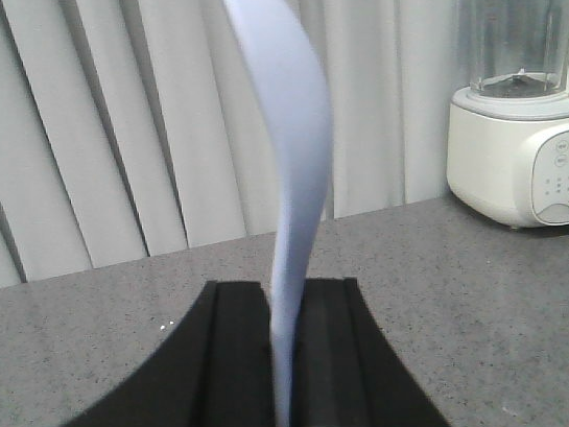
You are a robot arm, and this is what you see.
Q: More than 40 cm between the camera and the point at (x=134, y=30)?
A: Yes.
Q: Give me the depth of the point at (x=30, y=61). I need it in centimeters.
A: Approximately 64.3 cm.
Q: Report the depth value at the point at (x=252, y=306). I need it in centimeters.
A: Approximately 10.4 cm.
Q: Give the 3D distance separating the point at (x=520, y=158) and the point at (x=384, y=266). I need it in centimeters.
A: Approximately 22.1 cm.
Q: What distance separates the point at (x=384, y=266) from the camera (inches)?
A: Approximately 27.4 in.
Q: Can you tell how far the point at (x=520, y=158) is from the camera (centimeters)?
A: Approximately 66.0 cm.
